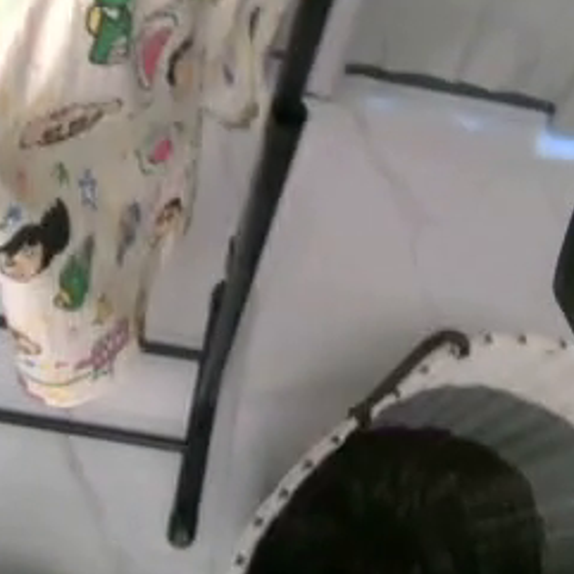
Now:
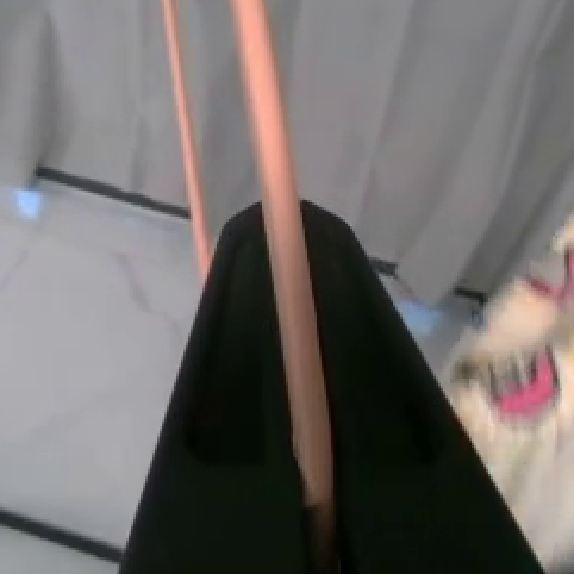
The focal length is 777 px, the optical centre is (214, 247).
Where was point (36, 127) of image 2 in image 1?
out of view
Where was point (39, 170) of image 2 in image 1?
out of view
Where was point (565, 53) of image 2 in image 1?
out of view
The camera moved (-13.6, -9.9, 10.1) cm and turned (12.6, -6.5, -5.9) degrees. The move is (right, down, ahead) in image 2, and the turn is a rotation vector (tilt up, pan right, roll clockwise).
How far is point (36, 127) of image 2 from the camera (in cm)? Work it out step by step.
Same point in image 1: out of view, so can't triangulate
Depth ≈ 140.3 cm
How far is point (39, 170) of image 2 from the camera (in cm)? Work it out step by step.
Same point in image 1: out of view, so can't triangulate
Depth ≈ 148.3 cm
